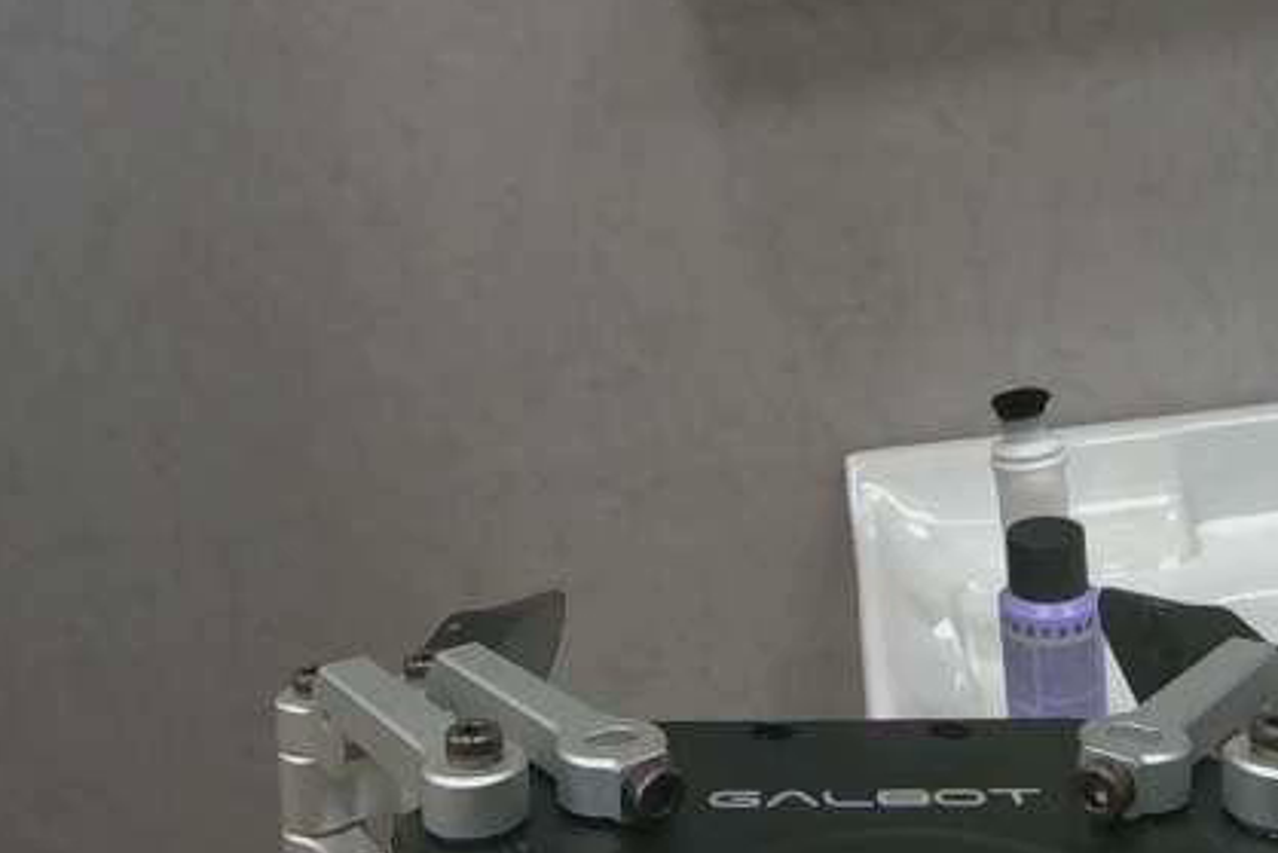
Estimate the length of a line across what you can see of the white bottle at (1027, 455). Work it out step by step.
Physical span ≈ 4.0 cm
Edges: (991, 461), (1066, 449)
Span in the image = sqrt((1066 - 991)^2 + (461 - 449)^2) = 76 px
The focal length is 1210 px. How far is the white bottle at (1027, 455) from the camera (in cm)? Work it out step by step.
Distance from the camera = focal length * physical span / span in the image = 1210 * 4.0 / 76 = 63.7 cm
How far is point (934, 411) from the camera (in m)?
0.811
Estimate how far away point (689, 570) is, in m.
0.845
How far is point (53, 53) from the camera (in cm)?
77.1
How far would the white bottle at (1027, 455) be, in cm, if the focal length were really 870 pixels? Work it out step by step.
Distance from the camera = focal length * physical span / span in the image = 870 * 4.0 / 76 = 45.8 cm
